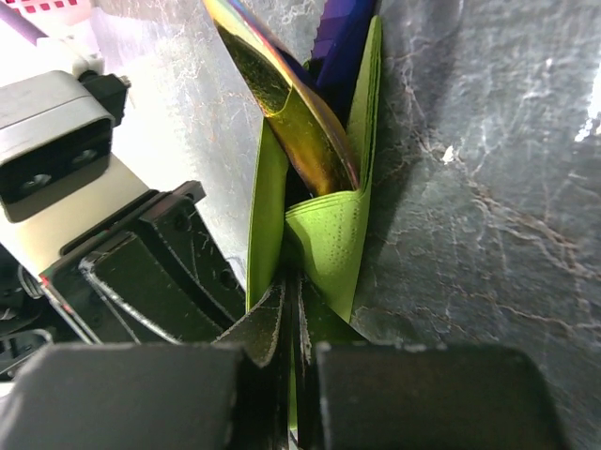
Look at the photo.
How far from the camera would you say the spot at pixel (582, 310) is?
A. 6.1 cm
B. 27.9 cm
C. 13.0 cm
A
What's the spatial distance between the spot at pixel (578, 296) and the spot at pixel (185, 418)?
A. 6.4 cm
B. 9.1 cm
A
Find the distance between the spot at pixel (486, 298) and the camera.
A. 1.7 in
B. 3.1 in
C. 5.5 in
B
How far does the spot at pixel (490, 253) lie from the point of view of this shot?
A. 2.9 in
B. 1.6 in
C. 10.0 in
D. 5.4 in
A
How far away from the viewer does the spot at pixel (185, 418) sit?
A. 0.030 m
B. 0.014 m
A
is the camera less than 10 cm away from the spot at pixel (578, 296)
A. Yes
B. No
A
